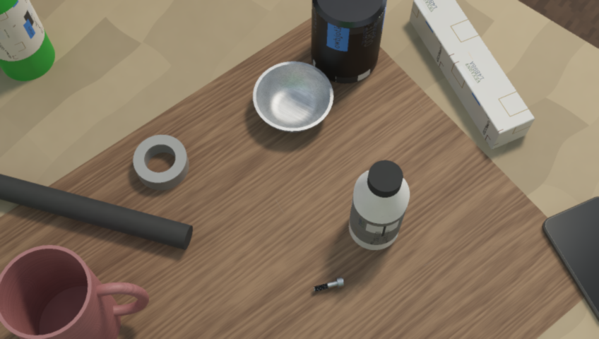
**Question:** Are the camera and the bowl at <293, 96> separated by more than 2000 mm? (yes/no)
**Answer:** no

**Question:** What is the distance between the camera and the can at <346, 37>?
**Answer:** 760 mm

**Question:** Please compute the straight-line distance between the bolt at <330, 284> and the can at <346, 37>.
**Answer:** 241 mm

